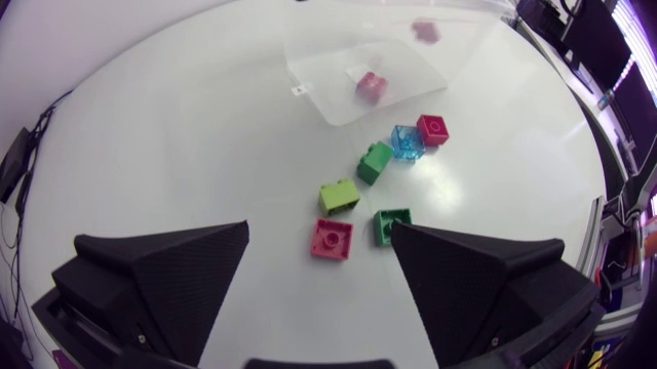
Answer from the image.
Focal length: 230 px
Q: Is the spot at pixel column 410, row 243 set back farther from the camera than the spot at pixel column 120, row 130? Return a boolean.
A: false
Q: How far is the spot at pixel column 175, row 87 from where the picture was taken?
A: 29.0 cm
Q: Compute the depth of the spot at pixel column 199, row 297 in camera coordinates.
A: 6.0 cm
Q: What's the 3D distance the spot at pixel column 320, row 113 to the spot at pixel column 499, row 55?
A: 53.6 cm
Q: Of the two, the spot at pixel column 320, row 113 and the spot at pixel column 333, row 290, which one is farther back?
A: the spot at pixel column 320, row 113
